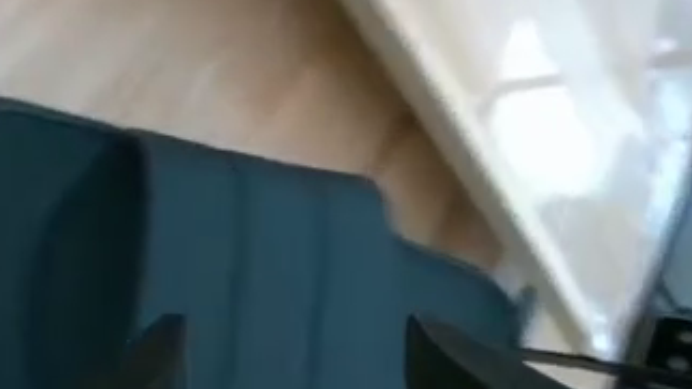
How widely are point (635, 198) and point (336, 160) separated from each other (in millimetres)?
153

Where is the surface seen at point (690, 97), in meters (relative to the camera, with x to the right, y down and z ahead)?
(0.171, -0.048, 0.383)

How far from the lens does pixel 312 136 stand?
0.823ft

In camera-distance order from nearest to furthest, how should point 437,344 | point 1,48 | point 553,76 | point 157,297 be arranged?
1. point 437,344
2. point 157,297
3. point 1,48
4. point 553,76

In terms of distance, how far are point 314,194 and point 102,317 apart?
0.196 feet

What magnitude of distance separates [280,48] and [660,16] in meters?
0.203

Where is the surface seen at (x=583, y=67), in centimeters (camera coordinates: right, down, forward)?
(9.3, -5.1, 29.9)

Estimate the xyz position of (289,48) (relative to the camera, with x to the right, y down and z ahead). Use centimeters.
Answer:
(-2.1, -5.1, 24.3)

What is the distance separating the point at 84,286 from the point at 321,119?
12.0 cm

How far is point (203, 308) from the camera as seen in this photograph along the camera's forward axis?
15.1 centimetres

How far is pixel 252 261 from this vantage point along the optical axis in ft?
0.523

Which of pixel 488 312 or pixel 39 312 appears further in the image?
pixel 488 312

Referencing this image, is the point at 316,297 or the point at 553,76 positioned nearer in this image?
the point at 316,297

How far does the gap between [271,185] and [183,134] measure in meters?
0.056

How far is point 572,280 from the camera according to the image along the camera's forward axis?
29.2 cm

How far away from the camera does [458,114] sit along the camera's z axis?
9.34 inches

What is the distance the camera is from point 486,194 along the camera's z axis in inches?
10.14

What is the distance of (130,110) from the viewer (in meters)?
0.197

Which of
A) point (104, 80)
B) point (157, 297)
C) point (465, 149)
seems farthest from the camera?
point (465, 149)

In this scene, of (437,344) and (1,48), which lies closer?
(437,344)

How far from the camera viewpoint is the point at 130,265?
0.150 m

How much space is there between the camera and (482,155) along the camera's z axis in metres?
0.247

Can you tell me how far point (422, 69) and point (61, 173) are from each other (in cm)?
11.6
